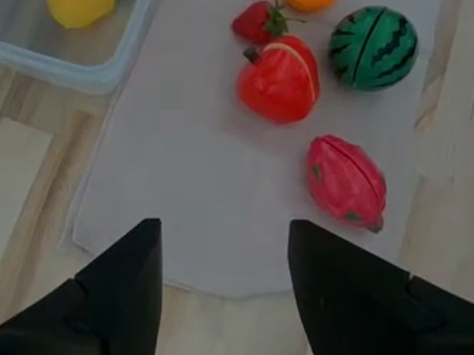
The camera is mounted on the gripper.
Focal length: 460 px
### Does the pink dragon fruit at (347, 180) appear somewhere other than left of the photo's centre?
yes

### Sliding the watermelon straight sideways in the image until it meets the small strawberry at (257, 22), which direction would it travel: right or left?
left

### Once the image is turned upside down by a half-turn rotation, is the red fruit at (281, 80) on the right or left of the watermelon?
right

